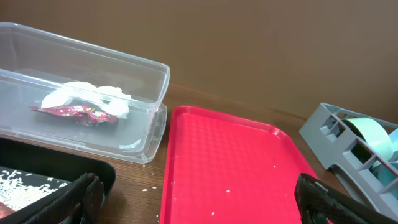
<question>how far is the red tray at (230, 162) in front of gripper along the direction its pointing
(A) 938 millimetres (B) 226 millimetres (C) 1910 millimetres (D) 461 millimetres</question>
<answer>B</answer>
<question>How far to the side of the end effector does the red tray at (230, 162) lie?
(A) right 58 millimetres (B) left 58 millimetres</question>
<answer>A</answer>
